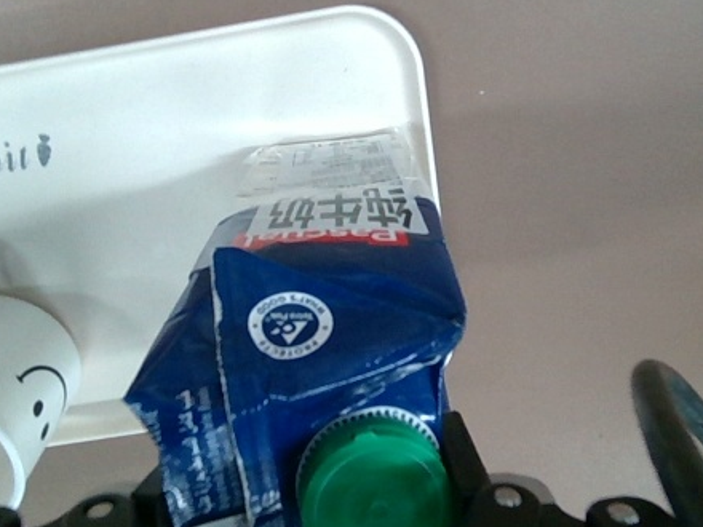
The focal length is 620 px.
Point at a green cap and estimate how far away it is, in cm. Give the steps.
Location: (374, 489)
Edges: (299, 501), (451, 501)
Apparent span = 451 - 299 = 152 px
True span ≈ 2.9 cm
Depth = focal length × true span / apparent span = 620 × 2.9 / 152 = 11.8 cm
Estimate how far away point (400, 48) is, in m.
0.299
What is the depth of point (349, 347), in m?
0.126
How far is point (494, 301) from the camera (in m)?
0.363
